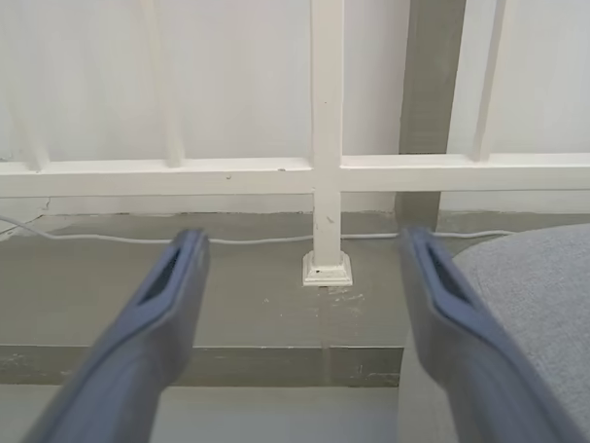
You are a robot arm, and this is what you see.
pixel (218, 88) or pixel (281, 308) nearer to camera pixel (281, 308)
Could you work out the distance between pixel (281, 308) and the white railing at (325, 165) in mm? 209 mm
Which one is less deep in the scene, the white railing at (325, 165) or pixel (18, 213)? the white railing at (325, 165)
